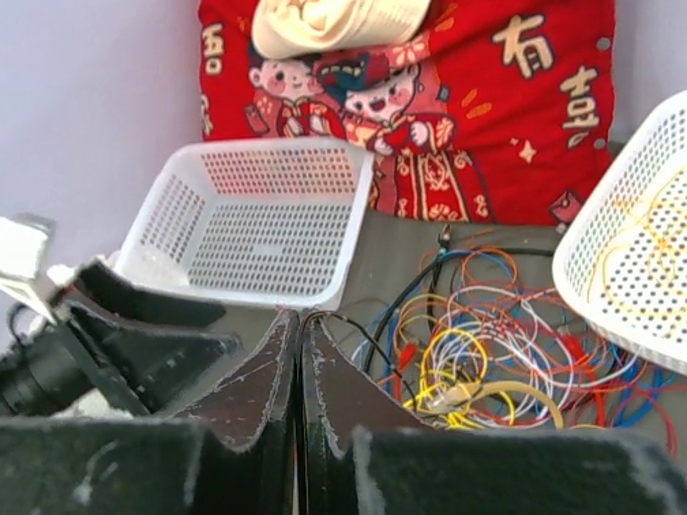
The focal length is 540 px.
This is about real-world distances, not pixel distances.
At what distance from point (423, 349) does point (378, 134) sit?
0.27 m

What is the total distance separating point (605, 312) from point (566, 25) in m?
0.32

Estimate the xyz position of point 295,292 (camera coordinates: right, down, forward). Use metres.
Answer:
(-0.069, 0.049, 0.754)

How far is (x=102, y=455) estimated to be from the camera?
0.105 ft

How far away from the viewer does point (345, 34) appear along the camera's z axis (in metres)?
0.63

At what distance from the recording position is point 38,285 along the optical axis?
34.1 centimetres

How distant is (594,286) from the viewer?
628mm

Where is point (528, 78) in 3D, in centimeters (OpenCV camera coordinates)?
(20.7, -20.1, 60.5)

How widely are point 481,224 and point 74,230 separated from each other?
2.012 ft

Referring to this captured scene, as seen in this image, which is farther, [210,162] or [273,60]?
[210,162]

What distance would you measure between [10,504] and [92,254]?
0.91 m

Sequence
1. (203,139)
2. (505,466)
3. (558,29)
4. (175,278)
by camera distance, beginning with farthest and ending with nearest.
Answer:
(203,139) > (175,278) > (558,29) > (505,466)

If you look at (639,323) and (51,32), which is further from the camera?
(51,32)

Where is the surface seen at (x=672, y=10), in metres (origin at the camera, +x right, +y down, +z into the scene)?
(0.369, -0.278, 0.609)

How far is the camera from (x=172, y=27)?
2.722 ft

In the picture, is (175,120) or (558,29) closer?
(558,29)

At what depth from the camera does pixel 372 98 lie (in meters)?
0.68

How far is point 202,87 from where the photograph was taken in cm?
84.5

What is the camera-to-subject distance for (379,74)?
66.0 cm

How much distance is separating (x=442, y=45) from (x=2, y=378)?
0.54 meters

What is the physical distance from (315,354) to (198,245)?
78.7 centimetres

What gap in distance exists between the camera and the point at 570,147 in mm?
640

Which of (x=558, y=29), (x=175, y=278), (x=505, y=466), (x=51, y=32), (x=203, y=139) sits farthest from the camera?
(x=203, y=139)
